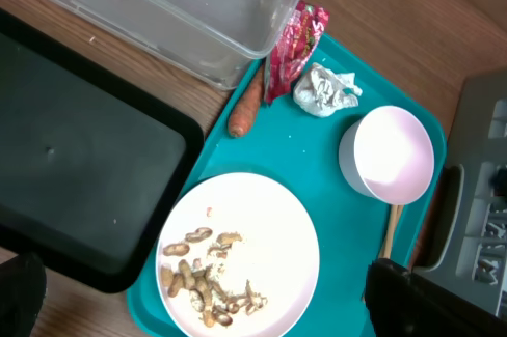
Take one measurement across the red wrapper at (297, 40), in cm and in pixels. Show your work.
Actual span ≈ 13.1 cm
Edges: (264, 99), (317, 7)
Span in pixels = √((317 − 264)² + (99 − 7)²) = 106 px
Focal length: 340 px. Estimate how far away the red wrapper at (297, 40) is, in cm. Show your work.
Depth = focal length × actual span / span in pixels = 340 × 13.1 / 106 = 42.0 cm
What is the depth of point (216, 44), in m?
0.32
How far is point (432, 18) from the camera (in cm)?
52.2
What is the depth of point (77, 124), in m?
0.35
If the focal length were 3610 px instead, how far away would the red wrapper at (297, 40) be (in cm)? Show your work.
Depth = focal length × actual span / span in pixels = 3610 × 13.1 / 106 = 446.1 cm
